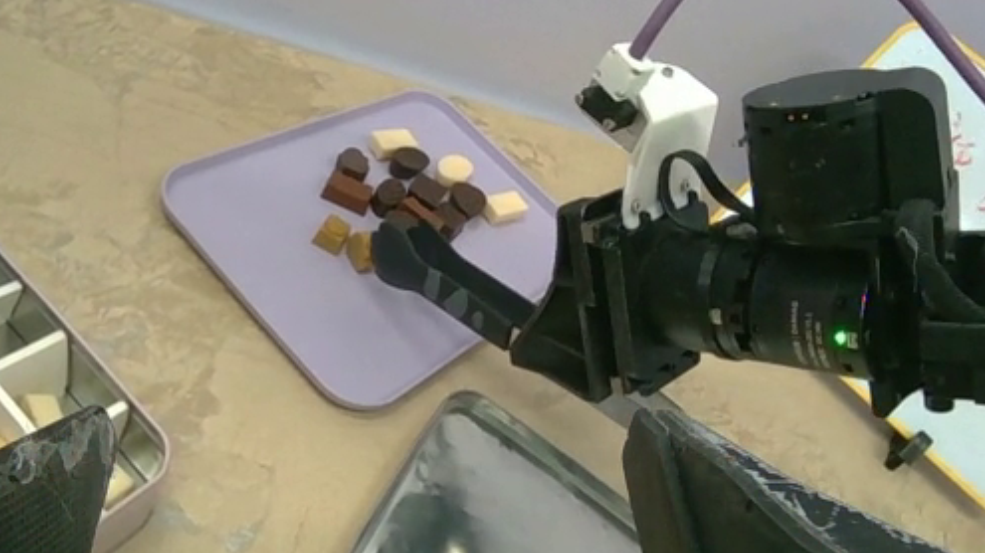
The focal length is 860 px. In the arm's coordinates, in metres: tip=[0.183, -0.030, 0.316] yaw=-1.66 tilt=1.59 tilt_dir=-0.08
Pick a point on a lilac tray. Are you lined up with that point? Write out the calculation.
Lilac tray: pixel (365, 335)
Going straight down, the gripper lands: below the image
Error right in the image: about 0.088 m
Error up in the image: about 0.285 m
Image right, in the arm's axes = (cos(yaw), sin(yaw)) = (cos(-1.66), sin(-1.66)) = (-0.089, -0.996)
Image up, in the arm's axes = (-sin(yaw), cos(yaw)) = (0.996, -0.089)
Move = error right * image right + error up * image up = 0.088 * (-0.089, -0.996) + 0.285 * (0.996, -0.089) = (0.276, -0.113) m
New position = tip + move = (0.183, -0.030) + (0.276, -0.113) = (0.459, -0.143) m
Distance to move = sqrt(0.276^2 + (-0.113)^2) = 0.298 m
Lined up (within 0.02 m)? 0.298 >= 0.02, so no
